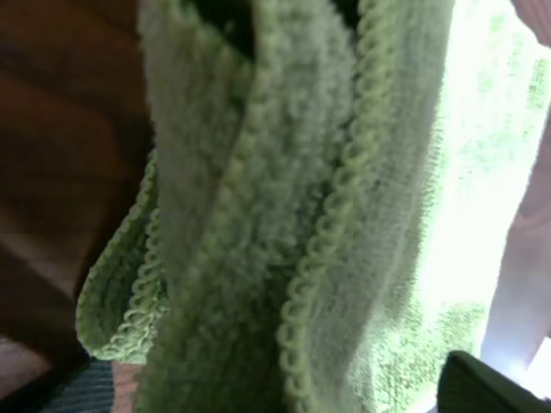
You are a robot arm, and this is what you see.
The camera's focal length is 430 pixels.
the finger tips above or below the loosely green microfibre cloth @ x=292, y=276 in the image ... below
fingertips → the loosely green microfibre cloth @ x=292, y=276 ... 4.2 cm
